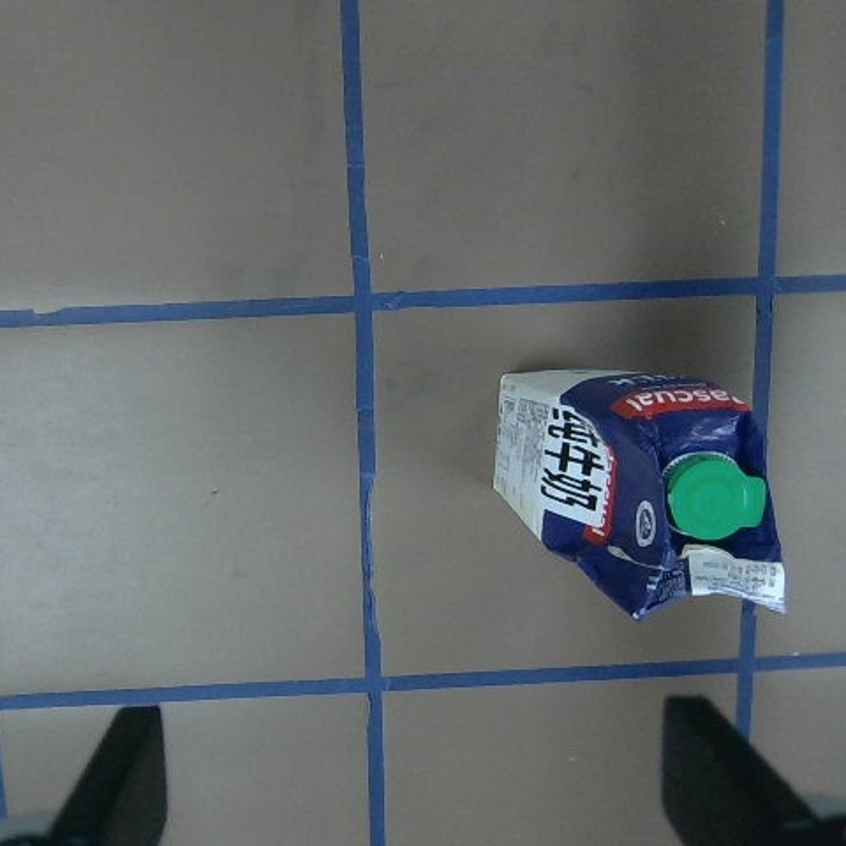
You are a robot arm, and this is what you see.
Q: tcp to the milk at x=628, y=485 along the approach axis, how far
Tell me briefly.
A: Approx. 17.4 cm.
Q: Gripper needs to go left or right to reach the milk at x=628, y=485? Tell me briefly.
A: My answer: right.
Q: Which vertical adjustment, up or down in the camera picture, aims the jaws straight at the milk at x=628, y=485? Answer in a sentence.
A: I'd say up.
